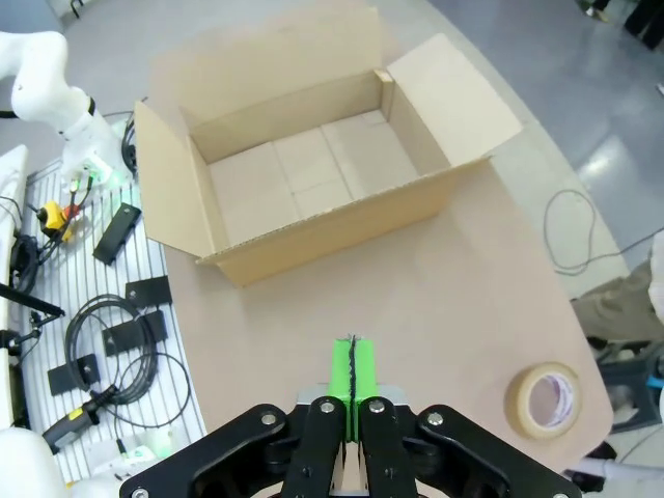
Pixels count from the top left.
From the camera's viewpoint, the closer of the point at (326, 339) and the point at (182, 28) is the point at (326, 339).
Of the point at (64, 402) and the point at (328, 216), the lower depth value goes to the point at (328, 216).
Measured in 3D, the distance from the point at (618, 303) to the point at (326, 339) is 93 cm.
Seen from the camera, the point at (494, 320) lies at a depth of 53 cm.
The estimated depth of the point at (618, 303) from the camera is 89 cm.
